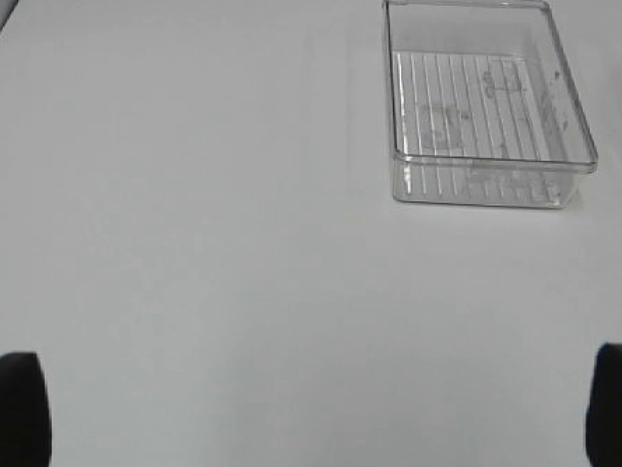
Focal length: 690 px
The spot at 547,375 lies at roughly 39.8 cm from the camera.
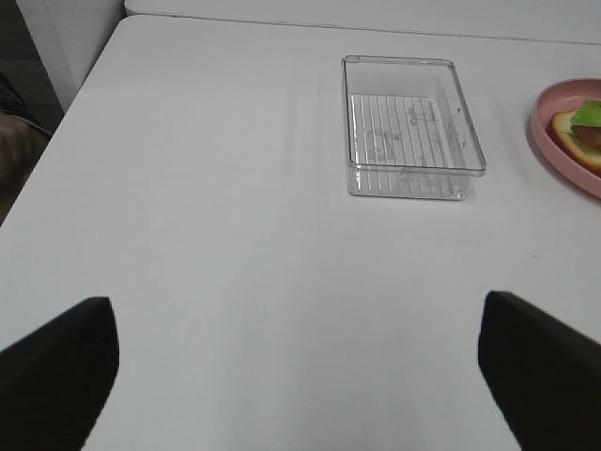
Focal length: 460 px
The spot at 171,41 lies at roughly 64.6 cm from the camera.
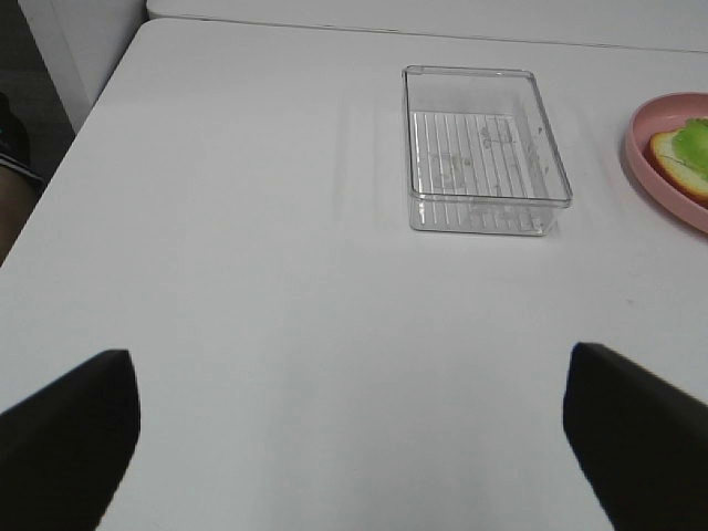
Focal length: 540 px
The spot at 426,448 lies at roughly 35.4 cm from the camera.
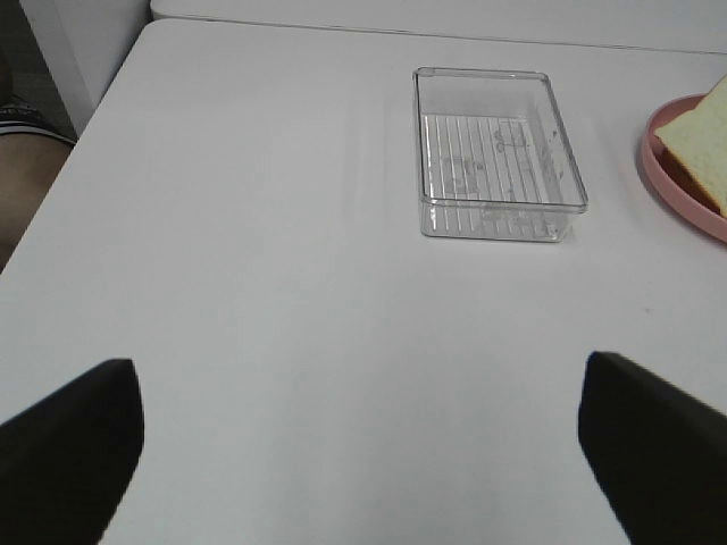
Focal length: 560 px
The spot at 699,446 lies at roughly 8.4 cm from the camera.
